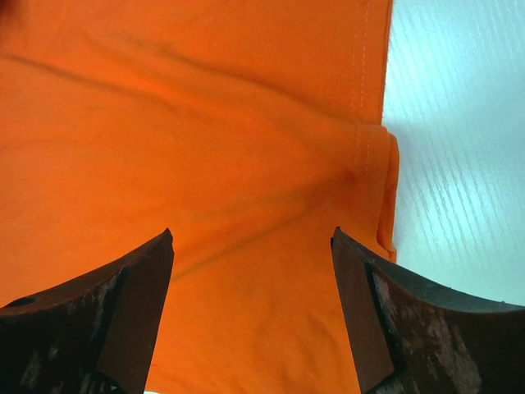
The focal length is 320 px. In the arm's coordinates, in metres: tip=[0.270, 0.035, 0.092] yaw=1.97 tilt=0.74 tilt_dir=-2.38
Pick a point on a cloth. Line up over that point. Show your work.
Cloth: at (216, 121)
Going straight down, the gripper lands at: (290, 206)
Gap right in the picture ≈ -0.053 m
Gap up in the picture ≈ 0.058 m
Picture right, in the arm's axes = (cos(yaw), sin(yaw)) = (cos(1.97), sin(1.97)) = (-0.389, 0.921)
Picture up, in the arm's axes = (-sin(yaw), cos(yaw)) = (-0.921, -0.389)
Move = gap right × picture right + gap up × picture up = -0.053 × (-0.389, 0.921) + 0.058 × (-0.921, -0.389) = (-0.033, -0.071) m
Target = tip + move = (0.270, 0.035) + (-0.033, -0.071) = (0.237, -0.036) m
Length of the move = √((-0.033)² + (-0.071)²) = 0.078 m
Lined up before moving (within 0.02 m)? 0.078 ≥ 0.02, so no
